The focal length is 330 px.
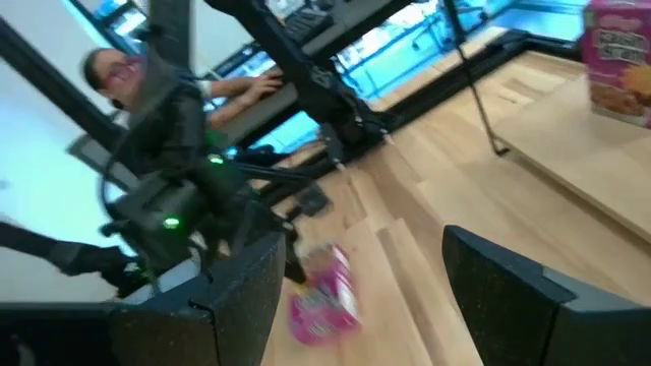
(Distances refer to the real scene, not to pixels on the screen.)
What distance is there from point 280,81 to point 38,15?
2771mm

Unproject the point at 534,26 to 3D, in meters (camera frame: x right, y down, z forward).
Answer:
(1.459, -1.124, 2.348)

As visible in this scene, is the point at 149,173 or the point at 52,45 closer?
the point at 149,173

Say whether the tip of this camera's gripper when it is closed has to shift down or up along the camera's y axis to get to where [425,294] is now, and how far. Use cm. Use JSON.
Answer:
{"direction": "down", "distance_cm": 10.7}

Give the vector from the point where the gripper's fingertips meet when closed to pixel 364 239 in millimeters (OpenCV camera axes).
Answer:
(39, 64, 378)

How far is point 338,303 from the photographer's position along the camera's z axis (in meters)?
0.365

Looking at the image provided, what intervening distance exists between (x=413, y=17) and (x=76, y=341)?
12.431 feet

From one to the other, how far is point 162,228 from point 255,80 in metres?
0.945

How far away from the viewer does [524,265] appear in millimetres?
75

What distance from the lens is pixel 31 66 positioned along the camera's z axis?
1.621ft

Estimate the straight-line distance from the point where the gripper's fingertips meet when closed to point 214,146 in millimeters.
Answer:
287

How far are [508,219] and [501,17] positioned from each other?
3001 mm

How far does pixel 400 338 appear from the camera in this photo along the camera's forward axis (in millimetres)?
350

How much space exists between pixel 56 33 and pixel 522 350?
3.641 meters

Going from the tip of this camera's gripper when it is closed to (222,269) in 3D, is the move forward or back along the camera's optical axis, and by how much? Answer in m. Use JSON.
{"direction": "back", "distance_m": 0.035}

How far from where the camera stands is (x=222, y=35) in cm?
272.4

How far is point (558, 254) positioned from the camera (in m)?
0.326

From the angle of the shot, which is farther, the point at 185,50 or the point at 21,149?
the point at 21,149

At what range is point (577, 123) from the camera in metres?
0.372

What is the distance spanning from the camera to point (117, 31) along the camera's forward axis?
296.1cm

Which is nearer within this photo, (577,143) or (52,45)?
(577,143)

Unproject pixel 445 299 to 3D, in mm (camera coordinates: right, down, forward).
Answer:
(123, 125, 355)

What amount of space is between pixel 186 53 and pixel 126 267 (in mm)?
598

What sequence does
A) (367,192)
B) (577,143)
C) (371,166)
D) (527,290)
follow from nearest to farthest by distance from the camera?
(527,290), (577,143), (367,192), (371,166)

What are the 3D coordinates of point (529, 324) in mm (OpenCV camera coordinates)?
(39, 28, 64)

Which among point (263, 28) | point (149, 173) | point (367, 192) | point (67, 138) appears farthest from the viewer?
point (67, 138)

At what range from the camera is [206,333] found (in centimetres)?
5.7
